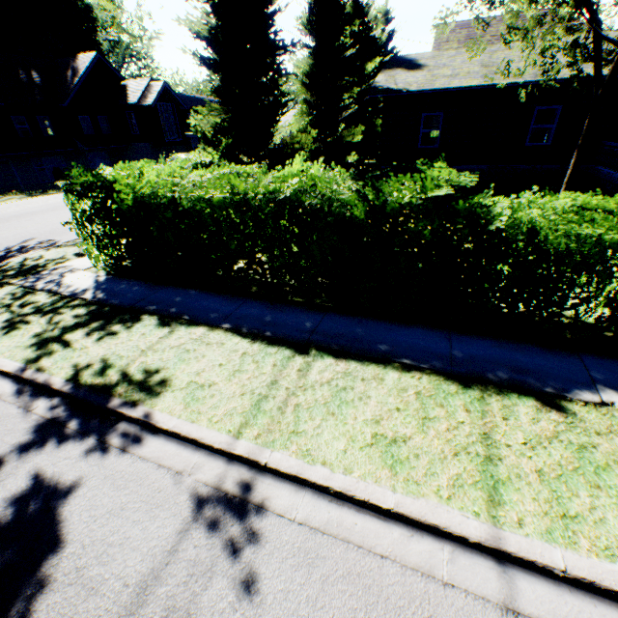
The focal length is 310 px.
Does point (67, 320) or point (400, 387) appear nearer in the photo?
point (400, 387)

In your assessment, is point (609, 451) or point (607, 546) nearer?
point (607, 546)

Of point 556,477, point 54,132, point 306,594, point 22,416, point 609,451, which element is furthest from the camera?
point 54,132

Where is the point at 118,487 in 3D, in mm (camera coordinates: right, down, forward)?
(-2037, 1903, 3301)

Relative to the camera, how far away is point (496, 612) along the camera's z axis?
2.34 m

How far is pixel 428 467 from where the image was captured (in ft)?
10.6

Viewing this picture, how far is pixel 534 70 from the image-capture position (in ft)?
45.1

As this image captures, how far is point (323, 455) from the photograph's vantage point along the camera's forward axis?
11.1ft

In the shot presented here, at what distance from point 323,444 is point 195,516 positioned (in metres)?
1.45

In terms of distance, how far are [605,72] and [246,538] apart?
63.7 ft

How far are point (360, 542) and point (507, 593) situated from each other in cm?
116

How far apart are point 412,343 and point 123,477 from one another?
4.28m

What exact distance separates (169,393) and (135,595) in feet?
7.18

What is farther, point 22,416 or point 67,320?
point 67,320

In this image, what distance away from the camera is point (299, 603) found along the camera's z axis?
243 cm

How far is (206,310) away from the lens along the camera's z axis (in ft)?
20.6

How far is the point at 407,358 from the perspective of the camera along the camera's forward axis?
15.5ft

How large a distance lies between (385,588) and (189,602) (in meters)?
1.57

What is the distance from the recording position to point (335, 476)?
3.18 meters

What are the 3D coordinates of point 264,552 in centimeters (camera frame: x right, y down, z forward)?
(-40, 216, 273)

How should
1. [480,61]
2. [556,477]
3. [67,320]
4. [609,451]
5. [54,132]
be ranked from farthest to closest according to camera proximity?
[54,132] → [480,61] → [67,320] → [609,451] → [556,477]

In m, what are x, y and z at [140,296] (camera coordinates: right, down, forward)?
(-3.77, -0.27, 6.92)

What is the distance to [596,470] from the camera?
10.2 feet
